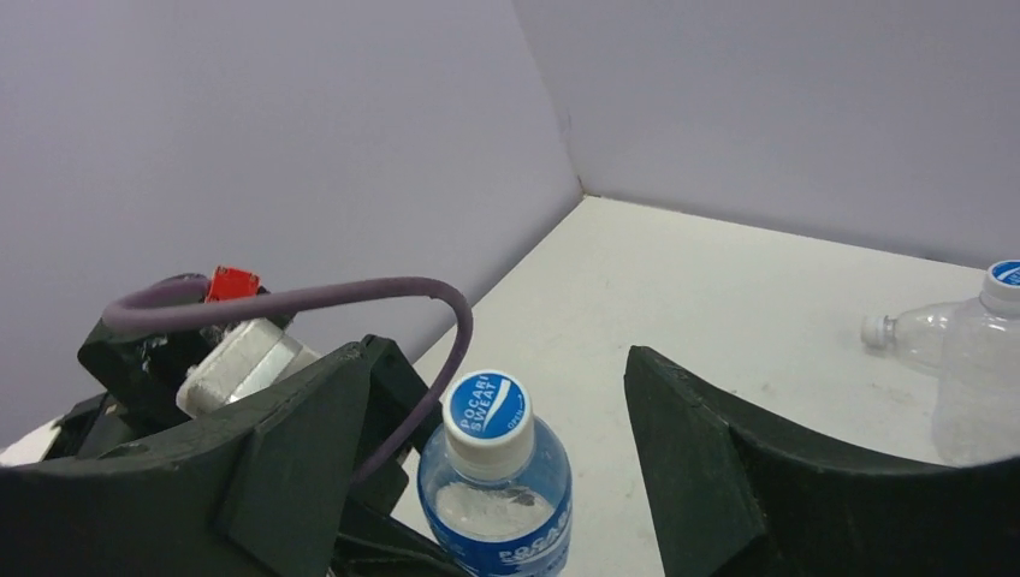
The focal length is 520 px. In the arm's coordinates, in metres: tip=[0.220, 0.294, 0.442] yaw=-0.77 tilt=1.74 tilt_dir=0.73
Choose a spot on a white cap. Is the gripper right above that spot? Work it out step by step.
White cap: at (486, 408)
Spot straight below the gripper: (530, 407)
Offset right in the picture ≈ -0.014 m
Offset up in the picture ≈ 0.003 m
Picture right, in the arm's axes = (cos(yaw), sin(yaw)) = (cos(-0.77), sin(-0.77)) = (0.718, -0.696)
Picture up, in the arm's axes = (-sin(yaw), cos(yaw)) = (0.696, 0.718)
Move = offset right · picture right + offset up · picture up = -0.014 · (0.718, -0.696) + 0.003 · (0.696, 0.718) = (-0.008, 0.012) m
Target = tip + move = (0.220, 0.294) + (-0.008, 0.012) = (0.212, 0.306) m
Length of the move = √((-0.008)² + 0.012²) = 0.014 m
Lined up (within 0.02 m)? 0.014 < 0.02, so yes
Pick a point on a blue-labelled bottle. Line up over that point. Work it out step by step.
Blue-labelled bottle: at (493, 468)
Spot straight below the gripper: (530, 407)
Offset right in the picture ≈ -0.022 m
Offset up in the picture ≈ -0.005 m
Picture right, in the arm's axes = (cos(yaw), sin(yaw)) = (cos(-0.77), sin(-0.77)) = (0.718, -0.696)
Picture up, in the arm's axes = (-sin(yaw), cos(yaw)) = (0.696, 0.718)
Move = offset right · picture right + offset up · picture up = -0.022 · (0.718, -0.696) + (-0.005) · (0.696, 0.718) = (-0.019, 0.012) m
Target = tip + move = (0.220, 0.294) + (-0.019, 0.012) = (0.201, 0.306) m
Length of the move = √((-0.019)² + 0.012²) = 0.022 m
Lined up before moving (within 0.02 m)? 0.022 ≥ 0.02, so no
